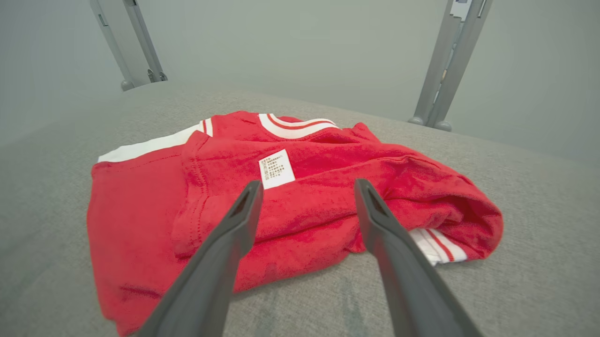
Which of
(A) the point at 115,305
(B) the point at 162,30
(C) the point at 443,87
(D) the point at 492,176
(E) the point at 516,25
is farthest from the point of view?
(B) the point at 162,30

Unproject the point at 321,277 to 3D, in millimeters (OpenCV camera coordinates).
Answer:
(16, 76, 160)

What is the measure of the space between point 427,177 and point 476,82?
0.485m

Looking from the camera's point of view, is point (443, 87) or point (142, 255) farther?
point (443, 87)

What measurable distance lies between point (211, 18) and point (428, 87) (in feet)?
2.153

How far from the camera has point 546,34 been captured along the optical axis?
398 mm

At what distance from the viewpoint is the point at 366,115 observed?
14.03 inches

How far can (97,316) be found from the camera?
0.492 feet

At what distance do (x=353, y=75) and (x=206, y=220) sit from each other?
0.565 metres

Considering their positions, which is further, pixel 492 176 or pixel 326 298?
pixel 492 176

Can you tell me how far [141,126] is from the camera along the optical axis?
0.332m

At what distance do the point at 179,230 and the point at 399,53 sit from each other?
575 millimetres

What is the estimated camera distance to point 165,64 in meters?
0.923

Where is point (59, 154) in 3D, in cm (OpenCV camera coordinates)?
(-31.6, -1.7, 29.2)

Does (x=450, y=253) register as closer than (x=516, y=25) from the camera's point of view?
Yes

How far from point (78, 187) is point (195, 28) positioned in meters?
0.710

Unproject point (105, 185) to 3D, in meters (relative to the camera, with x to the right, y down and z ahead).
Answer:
(-0.196, 0.018, 0.228)

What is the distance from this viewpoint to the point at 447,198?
0.159m

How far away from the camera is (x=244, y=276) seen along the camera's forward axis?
14.9 cm

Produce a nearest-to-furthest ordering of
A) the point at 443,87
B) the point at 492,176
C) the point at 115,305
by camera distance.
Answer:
the point at 115,305 < the point at 492,176 < the point at 443,87

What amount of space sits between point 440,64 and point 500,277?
498mm

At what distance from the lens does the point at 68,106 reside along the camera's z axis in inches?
28.66

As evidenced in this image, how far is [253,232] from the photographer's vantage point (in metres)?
0.090
